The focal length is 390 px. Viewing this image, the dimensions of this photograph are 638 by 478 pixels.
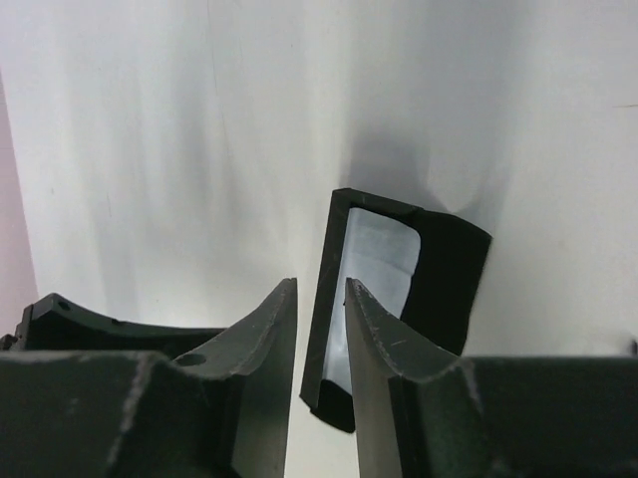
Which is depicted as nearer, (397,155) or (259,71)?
(397,155)

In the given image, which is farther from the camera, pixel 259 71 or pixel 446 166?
pixel 259 71

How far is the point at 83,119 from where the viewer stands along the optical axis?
442 millimetres

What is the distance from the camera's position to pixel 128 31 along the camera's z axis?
36.9 cm

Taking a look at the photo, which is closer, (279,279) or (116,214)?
(279,279)

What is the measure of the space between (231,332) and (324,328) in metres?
0.173

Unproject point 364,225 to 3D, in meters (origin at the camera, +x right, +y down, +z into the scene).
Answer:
(0.026, -0.010, 0.248)

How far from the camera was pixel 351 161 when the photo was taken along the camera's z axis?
0.261 m

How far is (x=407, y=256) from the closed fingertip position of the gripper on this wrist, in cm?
10.4

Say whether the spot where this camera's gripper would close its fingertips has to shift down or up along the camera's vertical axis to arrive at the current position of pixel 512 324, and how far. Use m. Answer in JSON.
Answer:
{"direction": "down", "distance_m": 0.031}

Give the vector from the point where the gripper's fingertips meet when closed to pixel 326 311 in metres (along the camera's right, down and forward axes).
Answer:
(0.003, 0.029, 0.107)

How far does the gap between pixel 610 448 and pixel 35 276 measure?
2.433 ft

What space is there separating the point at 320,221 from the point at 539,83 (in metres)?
0.157

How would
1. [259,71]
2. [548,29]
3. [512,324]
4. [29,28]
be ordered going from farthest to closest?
1. [29,28]
2. [259,71]
3. [512,324]
4. [548,29]

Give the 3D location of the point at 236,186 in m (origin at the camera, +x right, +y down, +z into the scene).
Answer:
(-0.072, -0.046, 0.324)

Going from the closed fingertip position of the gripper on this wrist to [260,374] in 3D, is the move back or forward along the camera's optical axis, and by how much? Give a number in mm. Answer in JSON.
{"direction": "back", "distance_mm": 79}

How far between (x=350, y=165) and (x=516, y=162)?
0.102 metres

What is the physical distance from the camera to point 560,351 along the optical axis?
0.211 metres

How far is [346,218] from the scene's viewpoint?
23.4cm

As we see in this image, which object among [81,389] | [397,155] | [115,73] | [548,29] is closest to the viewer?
[81,389]

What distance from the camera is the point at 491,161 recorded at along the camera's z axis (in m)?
0.213

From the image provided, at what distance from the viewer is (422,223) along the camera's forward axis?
23.1 cm

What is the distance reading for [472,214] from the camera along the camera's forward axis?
224mm

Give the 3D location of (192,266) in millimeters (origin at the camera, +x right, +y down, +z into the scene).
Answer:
(-126, 24, 375)

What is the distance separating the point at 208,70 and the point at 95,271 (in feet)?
1.030

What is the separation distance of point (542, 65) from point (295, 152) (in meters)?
0.161

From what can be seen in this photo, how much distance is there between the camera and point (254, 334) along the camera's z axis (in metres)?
0.090
